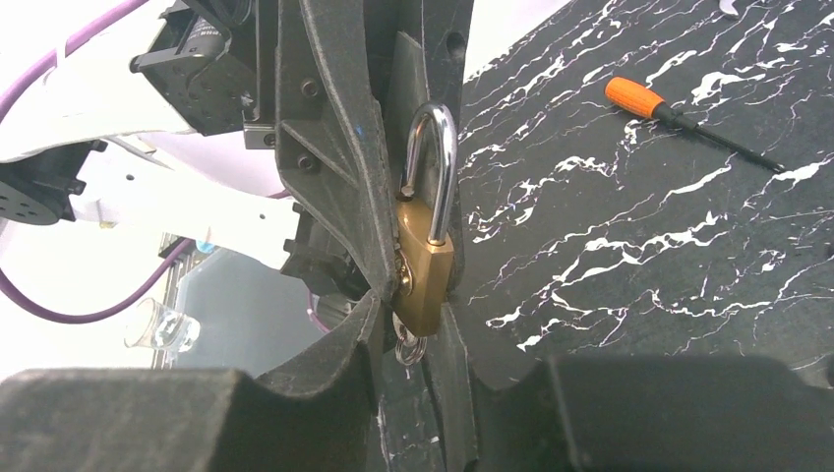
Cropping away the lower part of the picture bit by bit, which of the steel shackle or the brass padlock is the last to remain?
the steel shackle

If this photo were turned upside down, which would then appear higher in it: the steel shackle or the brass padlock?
the brass padlock

